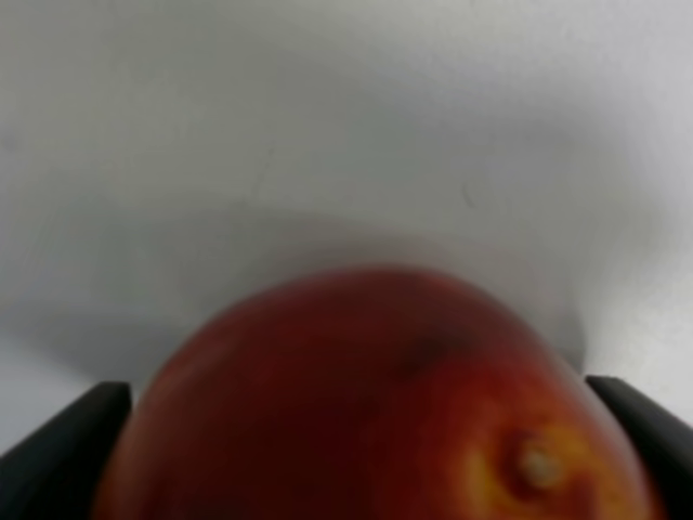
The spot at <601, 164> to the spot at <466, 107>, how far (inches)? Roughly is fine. 1 inch.
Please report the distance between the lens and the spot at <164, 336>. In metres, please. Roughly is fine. 0.13 metres.
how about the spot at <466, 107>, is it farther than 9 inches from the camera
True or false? False.
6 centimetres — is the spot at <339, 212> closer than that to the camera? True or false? False.
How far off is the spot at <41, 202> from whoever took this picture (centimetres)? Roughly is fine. 12 centimetres.
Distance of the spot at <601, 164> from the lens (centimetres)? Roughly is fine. 11 centimetres.
